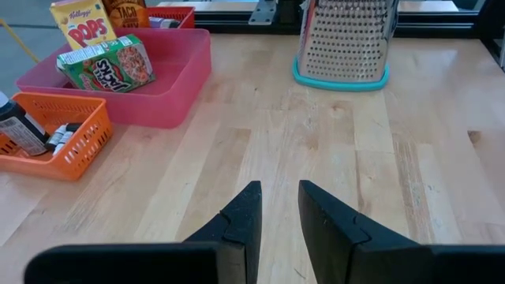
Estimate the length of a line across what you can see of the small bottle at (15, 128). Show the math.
True size ≈ 3.6 cm
Edges: (8, 136), (29, 115)
Size in the image = √((29 - 8)² + (136 - 115)²) = 30 px
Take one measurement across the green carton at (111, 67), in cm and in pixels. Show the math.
True size ≈ 11.8 cm
Edges: (71, 79), (147, 57)
Size in the image = √((147 - 71)² + (79 - 57)²) = 79 px
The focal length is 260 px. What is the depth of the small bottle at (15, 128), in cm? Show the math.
Depth = focal length × true size / size in the image = 260 × 3.6 / 30 = 31.2 cm
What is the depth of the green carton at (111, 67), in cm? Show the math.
Depth = focal length × true size / size in the image = 260 × 11.8 / 79 = 38.8 cm
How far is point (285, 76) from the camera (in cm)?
44.1
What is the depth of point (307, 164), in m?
0.318
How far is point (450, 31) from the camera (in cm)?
47.4
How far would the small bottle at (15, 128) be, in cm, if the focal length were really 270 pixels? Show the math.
Depth = focal length × true size / size in the image = 270 × 3.6 / 30 = 32.4 cm
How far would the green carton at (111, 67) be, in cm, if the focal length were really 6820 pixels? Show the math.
Depth = focal length × true size / size in the image = 6820 × 11.8 / 79 = 1018.7 cm
